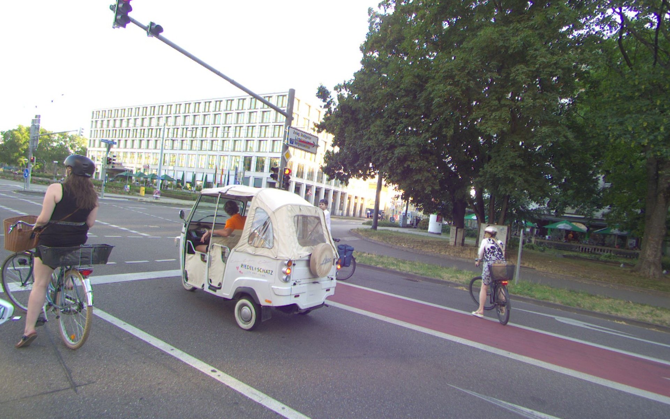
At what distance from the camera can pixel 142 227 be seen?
14568mm

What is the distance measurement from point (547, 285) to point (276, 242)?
34.4 feet

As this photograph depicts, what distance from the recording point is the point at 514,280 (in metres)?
6.05

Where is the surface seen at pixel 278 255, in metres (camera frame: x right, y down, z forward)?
(-0.67, 0.41, 4.03)

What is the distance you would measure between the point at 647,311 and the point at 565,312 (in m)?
2.87

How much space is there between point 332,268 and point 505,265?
11.5 ft

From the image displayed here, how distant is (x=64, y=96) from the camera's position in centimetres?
1861

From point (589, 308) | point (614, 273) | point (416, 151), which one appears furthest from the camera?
point (614, 273)

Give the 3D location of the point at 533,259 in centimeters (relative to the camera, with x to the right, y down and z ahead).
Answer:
(930, 183, 1628)

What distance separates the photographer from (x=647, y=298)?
11059 millimetres

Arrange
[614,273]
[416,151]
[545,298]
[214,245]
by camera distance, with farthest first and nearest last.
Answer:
[614,273] → [416,151] → [545,298] → [214,245]

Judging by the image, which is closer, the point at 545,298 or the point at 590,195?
the point at 545,298

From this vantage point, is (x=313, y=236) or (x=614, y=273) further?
(x=614, y=273)

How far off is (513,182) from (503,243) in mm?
8761

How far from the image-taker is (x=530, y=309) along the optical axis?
8.08m

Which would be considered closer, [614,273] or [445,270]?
[445,270]

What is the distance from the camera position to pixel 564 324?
6.95 m

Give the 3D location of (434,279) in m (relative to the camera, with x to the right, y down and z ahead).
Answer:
(2.91, 1.74, 10.22)

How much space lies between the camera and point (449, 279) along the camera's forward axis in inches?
408

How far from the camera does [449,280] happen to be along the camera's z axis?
10246 millimetres

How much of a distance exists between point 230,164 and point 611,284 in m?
73.2

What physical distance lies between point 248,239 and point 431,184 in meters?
11.2

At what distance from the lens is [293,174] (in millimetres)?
71757
